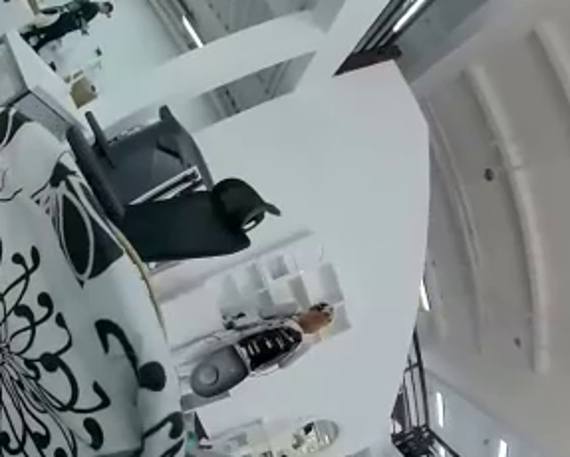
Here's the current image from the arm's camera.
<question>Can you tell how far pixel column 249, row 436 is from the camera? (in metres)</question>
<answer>About 2.57 metres</answer>
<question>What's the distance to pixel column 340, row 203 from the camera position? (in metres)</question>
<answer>About 3.13 metres</answer>
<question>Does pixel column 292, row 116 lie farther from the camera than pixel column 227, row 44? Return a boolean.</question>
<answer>True</answer>
